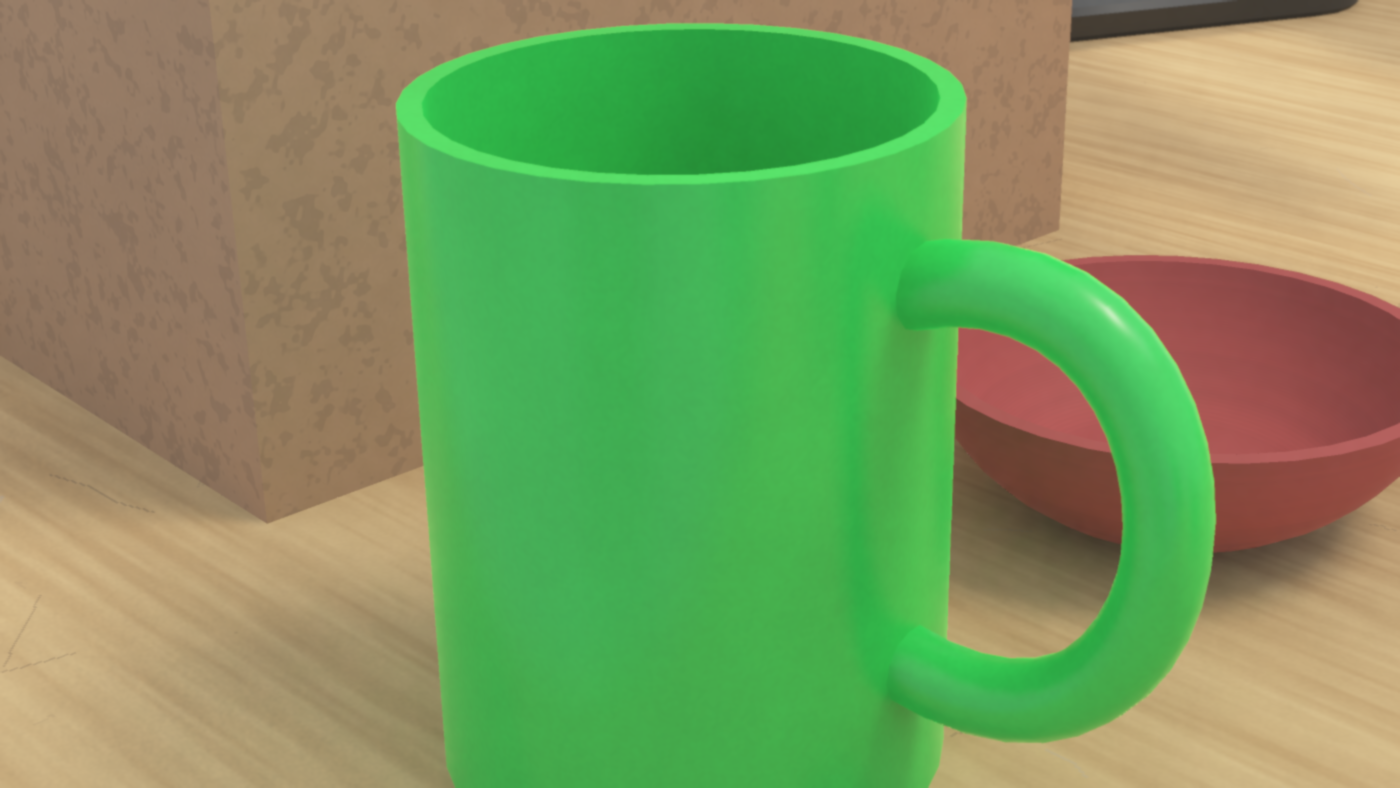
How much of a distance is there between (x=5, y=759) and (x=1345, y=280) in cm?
28.0

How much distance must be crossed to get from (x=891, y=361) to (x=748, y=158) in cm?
5.6

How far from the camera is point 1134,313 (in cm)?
22.7

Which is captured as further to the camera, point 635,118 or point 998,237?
point 998,237

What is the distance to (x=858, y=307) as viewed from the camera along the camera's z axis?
233mm

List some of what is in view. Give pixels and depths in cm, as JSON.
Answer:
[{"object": "mug", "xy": [743, 417], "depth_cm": 23.2}]

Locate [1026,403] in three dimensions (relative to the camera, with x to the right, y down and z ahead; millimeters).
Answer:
(55, 2, 362)

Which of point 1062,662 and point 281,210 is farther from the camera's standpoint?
point 281,210

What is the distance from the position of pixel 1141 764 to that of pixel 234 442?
0.506 ft

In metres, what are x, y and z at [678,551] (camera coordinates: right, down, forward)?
(-0.002, 0.018, 0.238)

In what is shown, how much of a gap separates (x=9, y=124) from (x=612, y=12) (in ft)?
0.36

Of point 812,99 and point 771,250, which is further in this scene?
point 812,99

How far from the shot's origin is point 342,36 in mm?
327

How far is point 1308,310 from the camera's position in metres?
0.36

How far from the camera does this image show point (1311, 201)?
1.576 ft

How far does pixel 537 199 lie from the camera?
22.5 centimetres

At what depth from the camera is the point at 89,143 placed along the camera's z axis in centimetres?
35.3

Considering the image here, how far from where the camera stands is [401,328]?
35.1 centimetres
